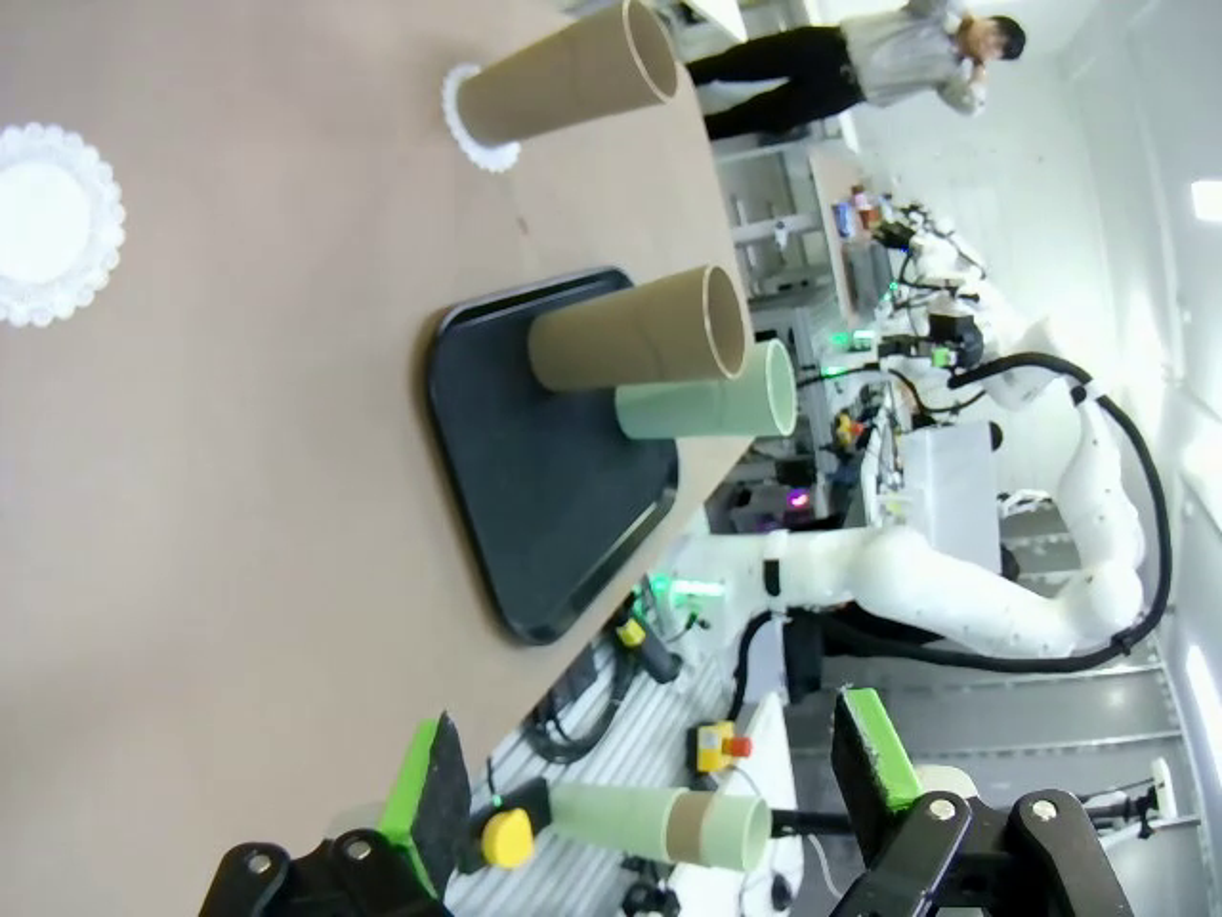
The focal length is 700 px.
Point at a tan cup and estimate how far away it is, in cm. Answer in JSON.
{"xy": [640, 335], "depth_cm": 49.2}
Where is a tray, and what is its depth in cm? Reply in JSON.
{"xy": [556, 518], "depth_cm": 57.2}
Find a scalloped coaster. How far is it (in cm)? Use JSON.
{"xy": [495, 157], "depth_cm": 53.0}
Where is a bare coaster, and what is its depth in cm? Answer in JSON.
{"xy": [48, 218], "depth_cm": 22.8}
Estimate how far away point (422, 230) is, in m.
0.456
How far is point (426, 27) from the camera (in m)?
0.459
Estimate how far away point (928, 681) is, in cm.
379.3
